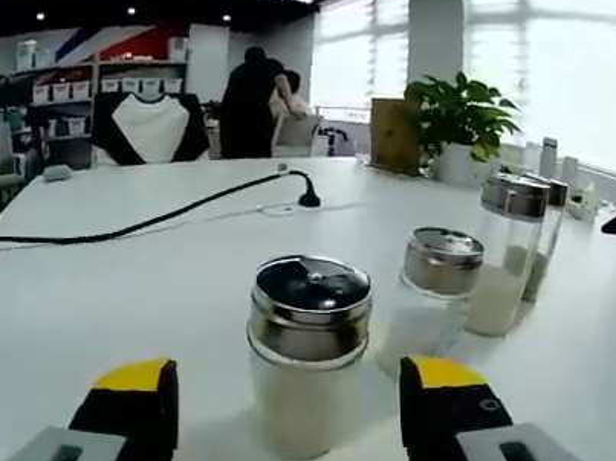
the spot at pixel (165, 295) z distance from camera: 242 mm
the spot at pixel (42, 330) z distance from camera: 164 mm
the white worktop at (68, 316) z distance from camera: 187 mm
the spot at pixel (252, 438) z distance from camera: 130 mm
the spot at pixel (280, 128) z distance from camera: 2410 mm
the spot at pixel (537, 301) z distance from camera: 268 mm
